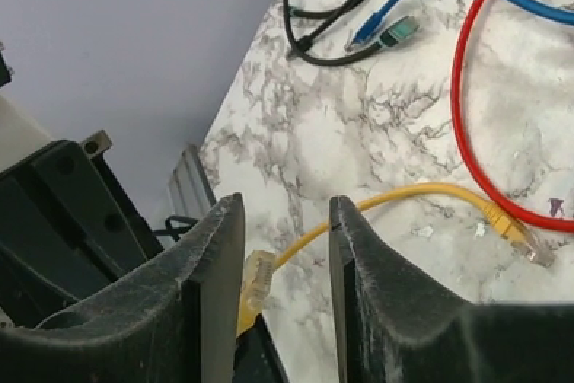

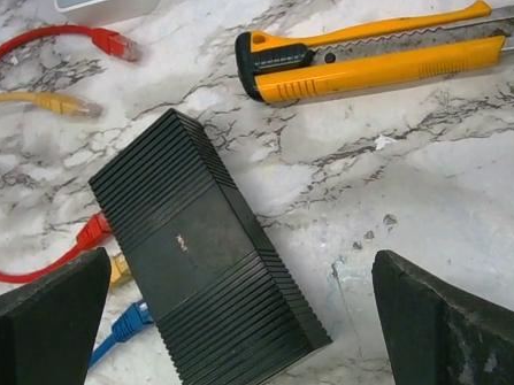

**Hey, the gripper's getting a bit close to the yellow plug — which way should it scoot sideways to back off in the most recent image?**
Right

